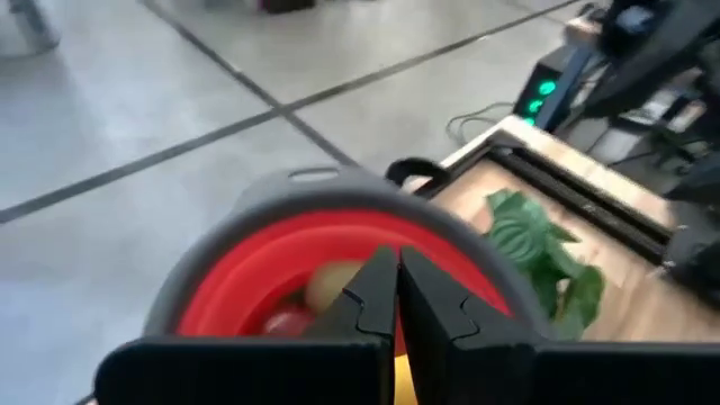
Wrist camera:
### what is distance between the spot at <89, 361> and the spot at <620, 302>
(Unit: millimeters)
1360mm.

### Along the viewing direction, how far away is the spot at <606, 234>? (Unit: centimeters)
56.7cm.

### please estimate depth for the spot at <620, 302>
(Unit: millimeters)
482mm.

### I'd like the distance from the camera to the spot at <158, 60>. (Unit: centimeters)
228.7cm.

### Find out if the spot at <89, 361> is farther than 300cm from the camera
Nope.

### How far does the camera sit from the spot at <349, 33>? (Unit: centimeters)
302.1cm.

